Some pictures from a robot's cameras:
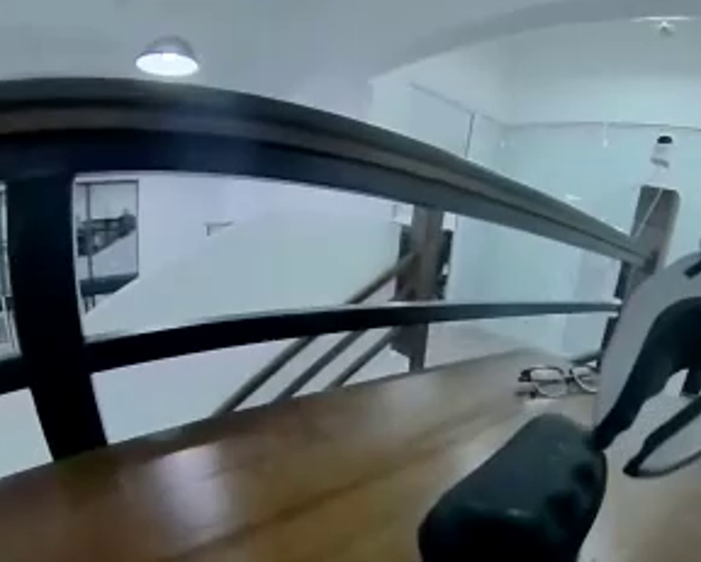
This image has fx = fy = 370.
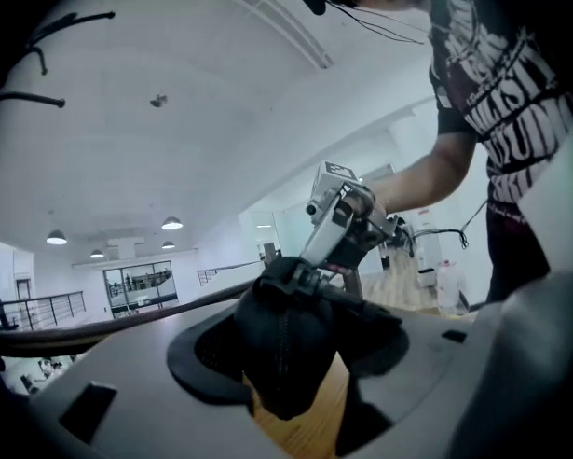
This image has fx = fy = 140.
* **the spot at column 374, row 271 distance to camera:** 10.0 ft
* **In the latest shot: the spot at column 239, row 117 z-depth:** 7.1 ft
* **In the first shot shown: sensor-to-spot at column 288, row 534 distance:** 0.6 ft
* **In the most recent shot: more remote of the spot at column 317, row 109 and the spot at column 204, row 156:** the spot at column 204, row 156
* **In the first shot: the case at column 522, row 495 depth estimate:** 0.3 ft
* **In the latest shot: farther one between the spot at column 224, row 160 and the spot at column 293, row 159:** the spot at column 224, row 160
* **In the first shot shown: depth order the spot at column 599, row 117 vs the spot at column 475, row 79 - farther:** the spot at column 475, row 79
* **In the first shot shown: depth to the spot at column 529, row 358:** 1.8 ft
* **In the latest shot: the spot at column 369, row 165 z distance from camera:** 9.5 ft
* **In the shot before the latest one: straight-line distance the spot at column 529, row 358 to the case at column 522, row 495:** 1.7 ft
